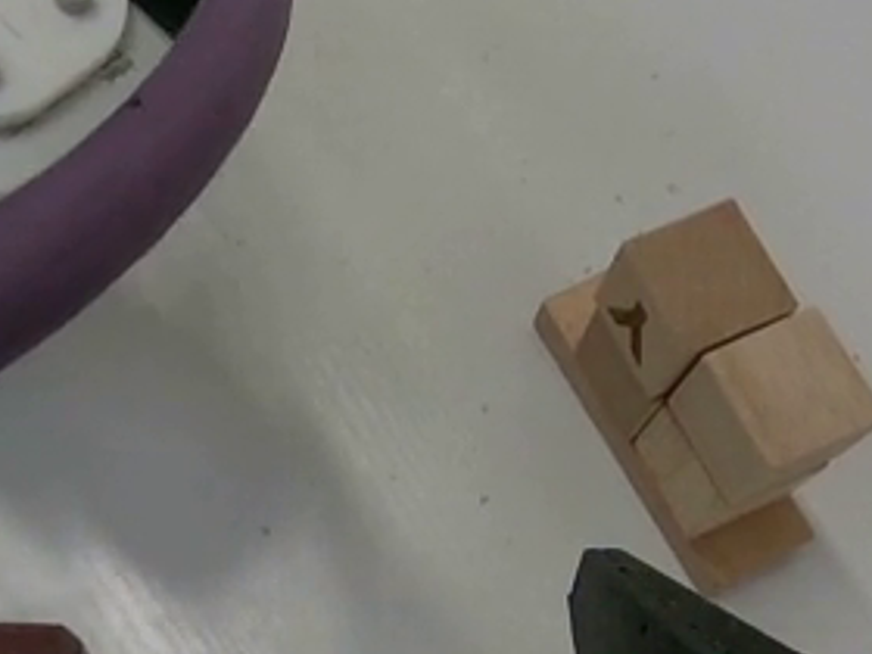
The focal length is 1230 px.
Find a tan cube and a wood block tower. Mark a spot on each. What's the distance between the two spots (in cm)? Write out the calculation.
Tan cube: pixel (692, 284), depth ≈ 27.3 cm
Wood block tower: pixel (720, 387), depth ≈ 26.6 cm
Offset in the image plane ≈ 2.3 cm
Depth offset = 27.3 − 26.6 = 0.7 cm
Straight-line distance = √(offset in the image plane² + depth offset²) = √(2.3² + 0.7²) = 2.4 cm
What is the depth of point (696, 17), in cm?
38.1
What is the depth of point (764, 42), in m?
0.378
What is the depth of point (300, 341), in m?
0.351
